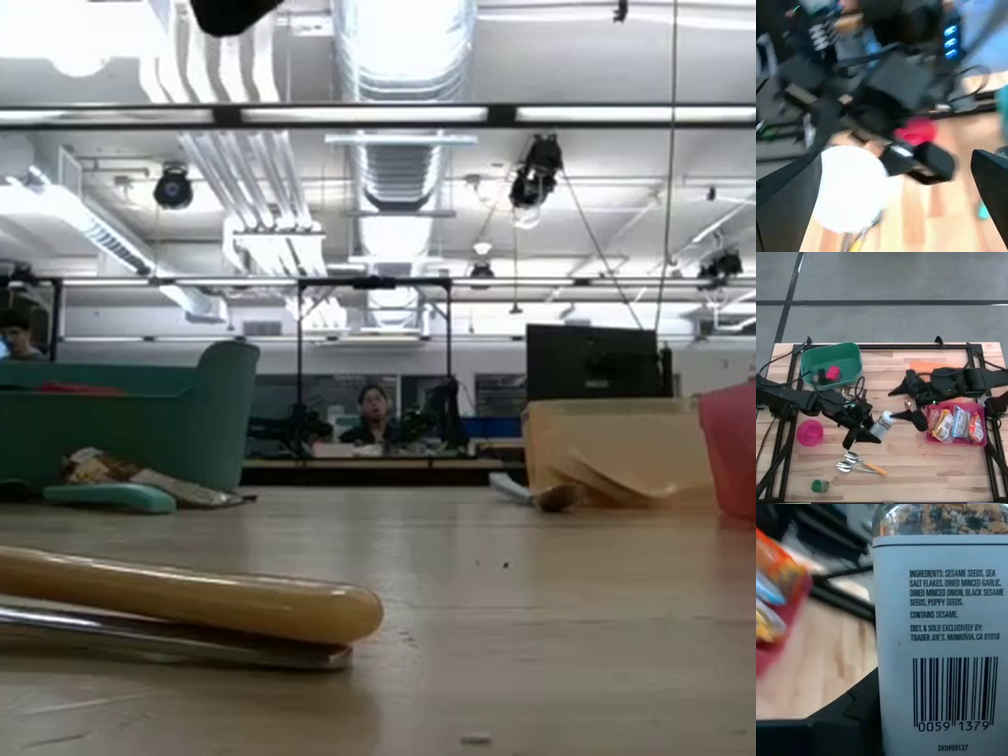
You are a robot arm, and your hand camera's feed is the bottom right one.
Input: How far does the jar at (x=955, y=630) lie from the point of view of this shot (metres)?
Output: 0.057 metres
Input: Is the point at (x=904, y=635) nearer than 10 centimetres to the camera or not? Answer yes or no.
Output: Yes
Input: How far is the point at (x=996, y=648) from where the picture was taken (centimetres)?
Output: 5.7 centimetres
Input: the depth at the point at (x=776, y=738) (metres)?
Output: 0.038 metres
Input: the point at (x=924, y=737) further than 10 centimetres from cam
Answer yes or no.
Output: No
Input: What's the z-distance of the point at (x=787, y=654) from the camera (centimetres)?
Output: 43.4 centimetres
